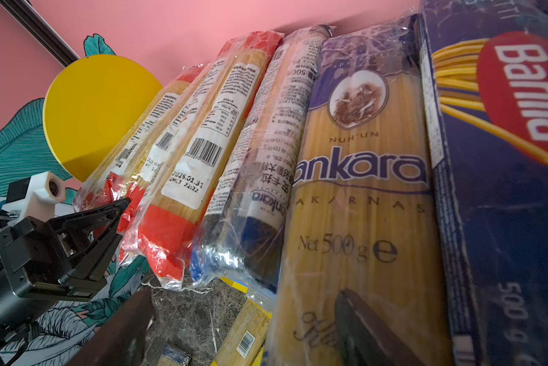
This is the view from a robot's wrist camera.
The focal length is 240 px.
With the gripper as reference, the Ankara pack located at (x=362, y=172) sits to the right.
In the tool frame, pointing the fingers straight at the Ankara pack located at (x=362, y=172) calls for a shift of 0.065 metres right and 0.025 metres up.
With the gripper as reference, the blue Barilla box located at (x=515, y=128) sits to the right.
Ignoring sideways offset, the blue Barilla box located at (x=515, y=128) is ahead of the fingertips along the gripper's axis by 0.029 metres.
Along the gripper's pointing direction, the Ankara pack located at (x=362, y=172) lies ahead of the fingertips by 0.053 metres.
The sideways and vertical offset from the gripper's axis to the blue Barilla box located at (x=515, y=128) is 0.108 metres right and 0.057 metres up.
